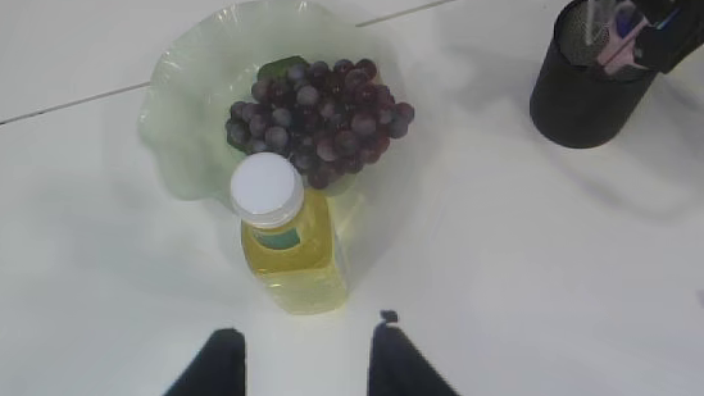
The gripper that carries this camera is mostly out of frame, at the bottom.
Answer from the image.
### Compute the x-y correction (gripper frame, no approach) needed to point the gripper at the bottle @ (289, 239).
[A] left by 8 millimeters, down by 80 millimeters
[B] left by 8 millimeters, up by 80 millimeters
A

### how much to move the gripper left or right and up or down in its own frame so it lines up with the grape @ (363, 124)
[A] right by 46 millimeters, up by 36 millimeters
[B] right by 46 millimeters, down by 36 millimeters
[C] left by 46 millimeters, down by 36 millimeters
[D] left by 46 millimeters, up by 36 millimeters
B

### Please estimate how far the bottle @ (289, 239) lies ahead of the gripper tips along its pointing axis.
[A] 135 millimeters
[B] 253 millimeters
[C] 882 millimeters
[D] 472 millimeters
B

